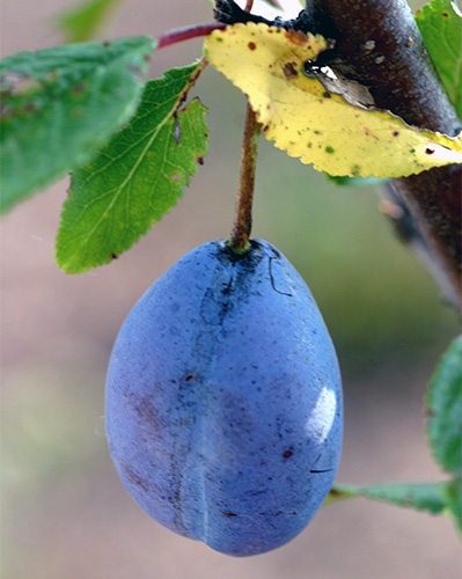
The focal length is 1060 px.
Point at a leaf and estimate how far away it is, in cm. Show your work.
Pixel: (133, 175)
Edges: (66, 270), (198, 66)
Span in pixels = sqrt((198 - 66)**2 + (270 - 66)**2) = 243 px
Physical span ~ 3.8 cm
Depth = focal length * physical span / span in pixels = 1060 * 3.8 / 243 = 16.6 cm
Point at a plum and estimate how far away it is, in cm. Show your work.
Pixel: (226, 400)
Edges: (219, 240), (235, 555)
Span in pixels = sqrt((235 - 219)**2 + (555 - 240)**2) = 315 px
Physical span ~ 4.4 cm
Depth = focal length * physical span / span in pixels = 1060 * 4.4 / 315 = 14.8 cm
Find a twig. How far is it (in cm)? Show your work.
Pixel: (246, 184)
Edges: (239, 253), (249, 104)
Span in pixels = sqrt((249 - 239)**2 + (253 - 104)**2) = 149 px
Physical span ~ 2.1 cm
Depth = focal length * physical span / span in pixels = 1060 * 2.1 / 149 = 14.9 cm
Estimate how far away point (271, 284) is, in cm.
15.0
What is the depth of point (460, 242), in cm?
17.9
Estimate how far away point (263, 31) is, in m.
0.136
